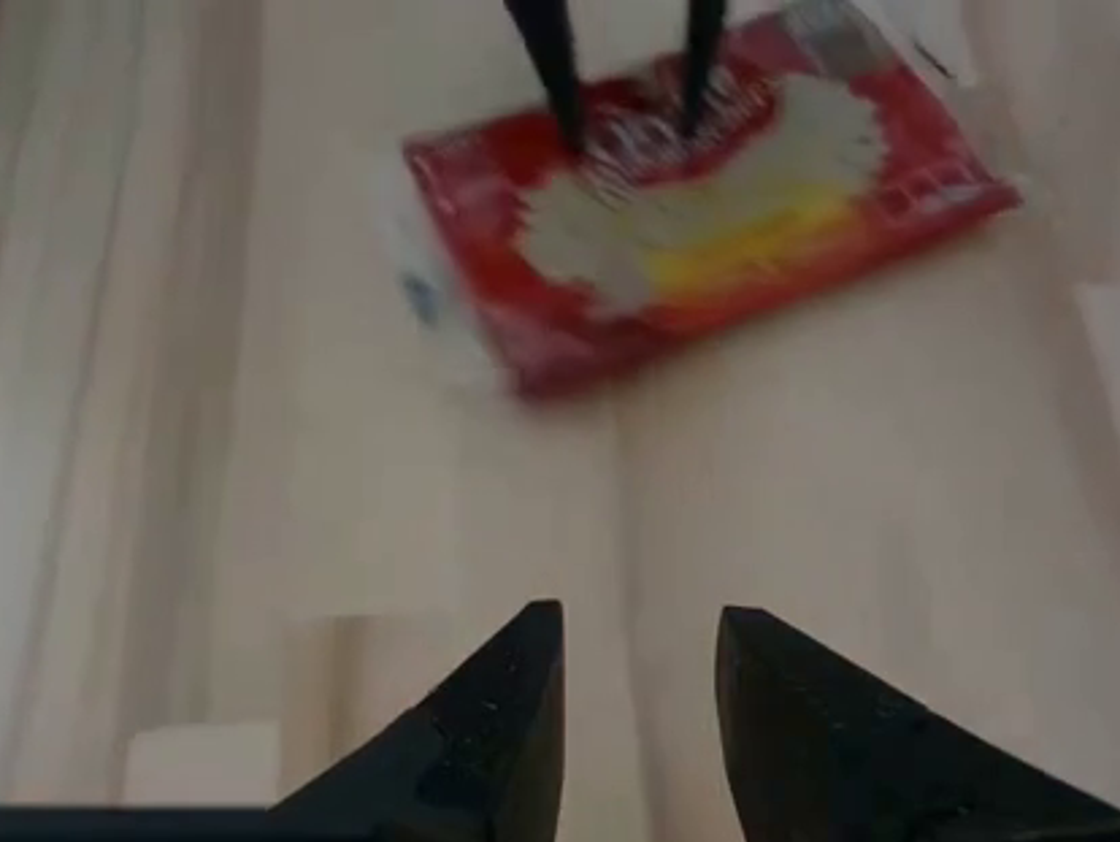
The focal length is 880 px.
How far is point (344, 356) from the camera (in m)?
0.262
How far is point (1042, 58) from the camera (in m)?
0.286
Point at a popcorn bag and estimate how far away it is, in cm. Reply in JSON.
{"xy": [601, 255], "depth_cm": 25.6}
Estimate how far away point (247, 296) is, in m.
0.273
